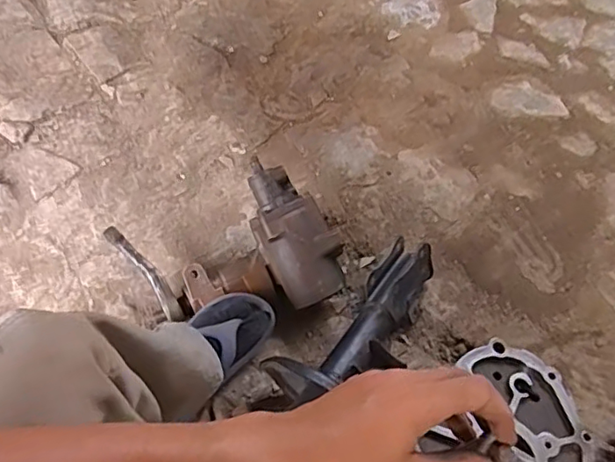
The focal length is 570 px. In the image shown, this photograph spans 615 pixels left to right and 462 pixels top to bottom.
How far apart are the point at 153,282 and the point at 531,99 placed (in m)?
0.85

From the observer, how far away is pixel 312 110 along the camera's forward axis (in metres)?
1.15

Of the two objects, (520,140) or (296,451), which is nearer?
(296,451)

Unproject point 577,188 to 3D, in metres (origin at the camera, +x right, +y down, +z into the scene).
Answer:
(0.506, -0.080, 1.085)

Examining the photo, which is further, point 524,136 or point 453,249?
point 524,136

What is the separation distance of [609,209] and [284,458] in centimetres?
95.3

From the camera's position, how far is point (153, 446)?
0.29 m

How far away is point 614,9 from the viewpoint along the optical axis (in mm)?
1376

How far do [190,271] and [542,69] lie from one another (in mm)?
893

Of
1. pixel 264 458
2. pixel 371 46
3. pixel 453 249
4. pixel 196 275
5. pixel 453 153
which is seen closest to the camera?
pixel 264 458

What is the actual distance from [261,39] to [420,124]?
1.304 feet

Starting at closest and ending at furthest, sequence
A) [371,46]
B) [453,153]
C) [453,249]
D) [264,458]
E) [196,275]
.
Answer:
[264,458], [196,275], [453,249], [453,153], [371,46]

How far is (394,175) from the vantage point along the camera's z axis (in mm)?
1062

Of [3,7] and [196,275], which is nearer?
[196,275]

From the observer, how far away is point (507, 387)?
23.93 inches

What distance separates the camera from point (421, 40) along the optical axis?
1288 millimetres

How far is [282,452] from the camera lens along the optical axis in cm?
30.3

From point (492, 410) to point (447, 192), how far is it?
747mm

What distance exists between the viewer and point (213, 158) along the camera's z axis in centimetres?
105.9

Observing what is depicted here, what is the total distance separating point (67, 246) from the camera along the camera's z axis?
3.066ft

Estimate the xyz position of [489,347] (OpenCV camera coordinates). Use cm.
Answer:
(19.9, 12.7, 63.0)

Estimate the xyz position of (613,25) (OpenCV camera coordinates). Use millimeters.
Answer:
(707, -476, 1340)

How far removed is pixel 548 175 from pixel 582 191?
6.7cm
